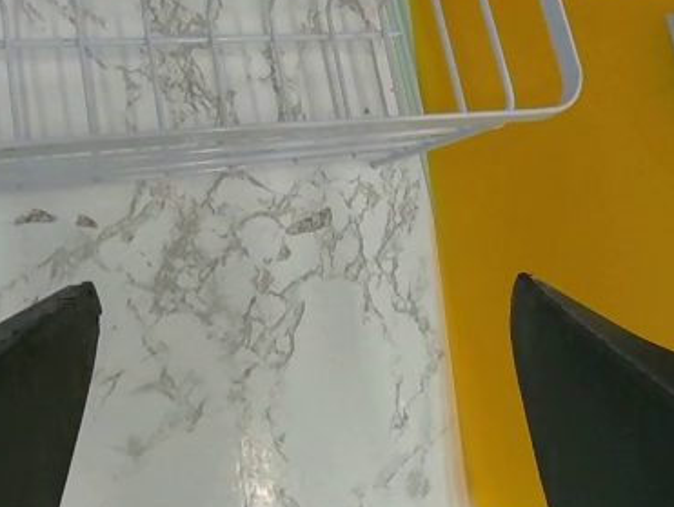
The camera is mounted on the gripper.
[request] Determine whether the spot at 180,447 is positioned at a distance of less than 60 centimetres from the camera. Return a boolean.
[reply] True
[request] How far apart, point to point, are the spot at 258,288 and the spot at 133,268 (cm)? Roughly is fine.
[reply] 6 centimetres
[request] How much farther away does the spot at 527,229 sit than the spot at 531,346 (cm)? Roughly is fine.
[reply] 26 centimetres
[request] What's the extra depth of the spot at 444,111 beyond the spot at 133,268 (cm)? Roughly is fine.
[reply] 8 centimetres
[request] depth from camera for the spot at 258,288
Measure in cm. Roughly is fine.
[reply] 33 centimetres
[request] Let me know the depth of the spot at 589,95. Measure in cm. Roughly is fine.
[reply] 43 centimetres
